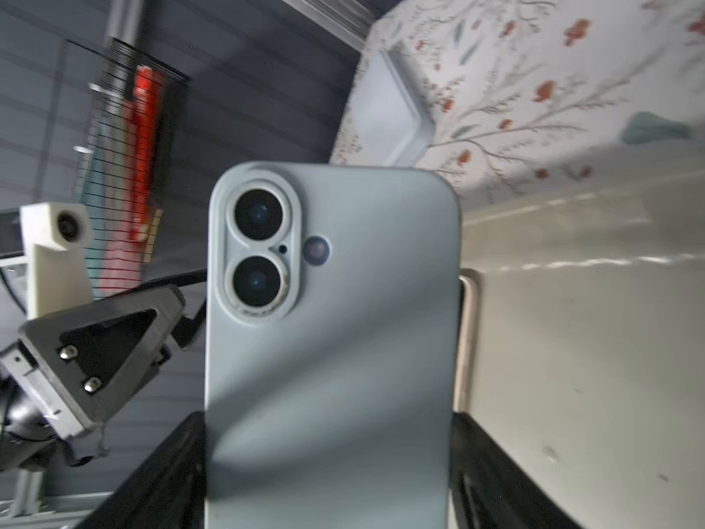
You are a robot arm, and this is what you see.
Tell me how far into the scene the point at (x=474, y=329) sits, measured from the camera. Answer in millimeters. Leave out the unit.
248

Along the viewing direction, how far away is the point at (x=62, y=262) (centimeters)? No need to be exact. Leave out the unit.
20

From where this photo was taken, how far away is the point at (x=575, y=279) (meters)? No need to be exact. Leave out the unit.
0.20

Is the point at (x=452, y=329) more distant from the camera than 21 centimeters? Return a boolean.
False

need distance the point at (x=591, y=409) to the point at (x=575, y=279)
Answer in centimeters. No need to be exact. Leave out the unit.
7

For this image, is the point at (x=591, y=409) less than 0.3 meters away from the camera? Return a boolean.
True

